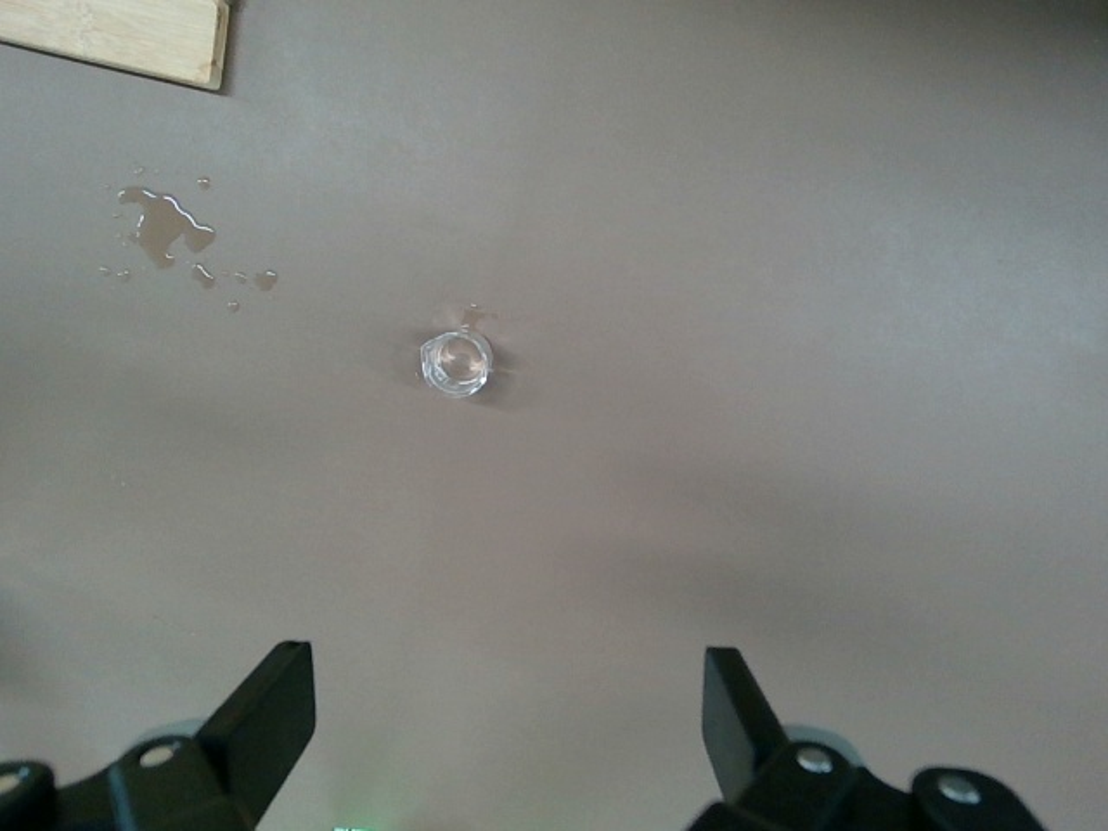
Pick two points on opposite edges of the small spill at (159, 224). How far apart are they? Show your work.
Actual size: about 4.7 cm
Edges: (142, 247), (177, 202)
Size in pixels = sqrt((177 - 142)^2 + (247 - 202)^2) = 57 px
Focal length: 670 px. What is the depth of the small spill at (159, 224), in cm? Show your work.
Depth = focal length * actual size / size in pixels = 670 * 4.7 / 57 = 55.2 cm
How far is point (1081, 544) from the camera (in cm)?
58.6
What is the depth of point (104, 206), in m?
0.53
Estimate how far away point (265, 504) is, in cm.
58.0
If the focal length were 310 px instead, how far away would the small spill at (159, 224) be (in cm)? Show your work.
Depth = focal length * actual size / size in pixels = 310 * 4.7 / 57 = 25.6 cm
